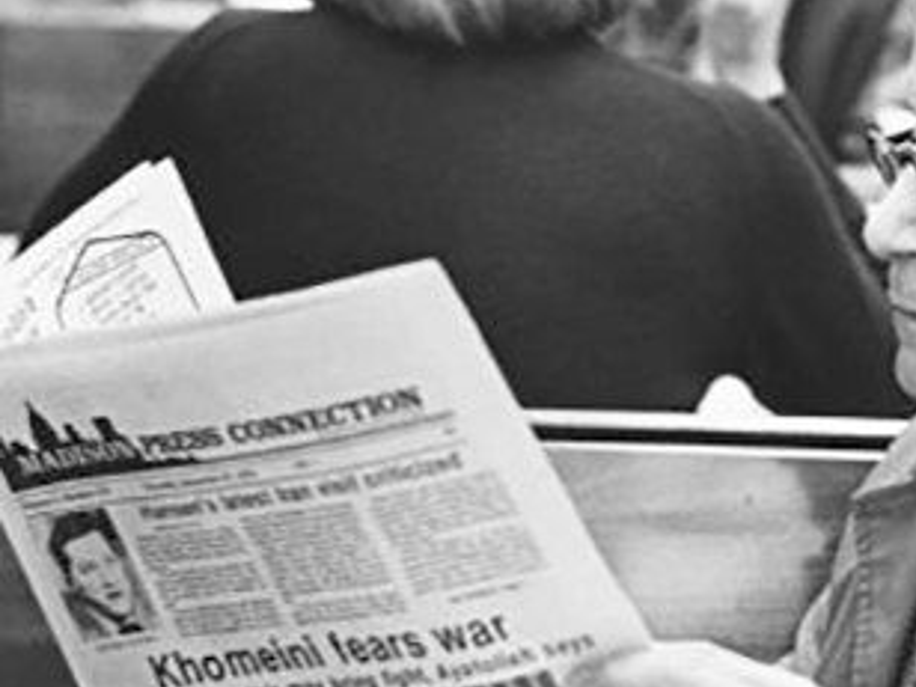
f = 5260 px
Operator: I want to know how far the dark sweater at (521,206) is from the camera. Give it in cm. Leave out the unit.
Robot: 340.9
